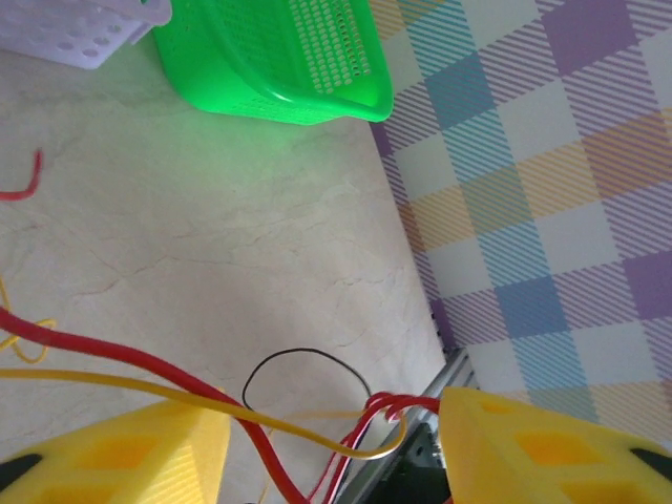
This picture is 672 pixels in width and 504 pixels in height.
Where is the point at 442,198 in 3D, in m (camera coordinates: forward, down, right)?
(0.674, -0.089, 0.184)

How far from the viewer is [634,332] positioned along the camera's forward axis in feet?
1.864

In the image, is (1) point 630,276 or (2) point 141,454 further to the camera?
(1) point 630,276

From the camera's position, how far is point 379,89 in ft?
1.484

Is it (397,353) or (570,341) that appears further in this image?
(570,341)

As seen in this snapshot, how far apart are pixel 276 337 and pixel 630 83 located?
1.774 ft

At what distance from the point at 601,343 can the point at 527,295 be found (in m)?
0.118

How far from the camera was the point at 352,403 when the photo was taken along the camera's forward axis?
422mm

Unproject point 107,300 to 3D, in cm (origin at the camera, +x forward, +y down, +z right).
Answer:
(25.6, 3.0, -13.9)

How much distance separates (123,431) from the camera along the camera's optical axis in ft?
0.233

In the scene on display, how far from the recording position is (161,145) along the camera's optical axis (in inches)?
12.49

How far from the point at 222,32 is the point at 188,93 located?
0.090 m

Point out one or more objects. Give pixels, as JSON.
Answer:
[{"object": "yellow cable", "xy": [159, 390]}, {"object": "red cable", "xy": [106, 352]}, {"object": "metal rail", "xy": [452, 379]}]

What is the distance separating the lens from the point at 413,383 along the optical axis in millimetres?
531

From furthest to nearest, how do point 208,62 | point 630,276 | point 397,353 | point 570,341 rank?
point 570,341
point 630,276
point 397,353
point 208,62

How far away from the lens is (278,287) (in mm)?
381

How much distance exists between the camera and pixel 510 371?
2.197ft

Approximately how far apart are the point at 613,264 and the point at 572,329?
11.2 centimetres
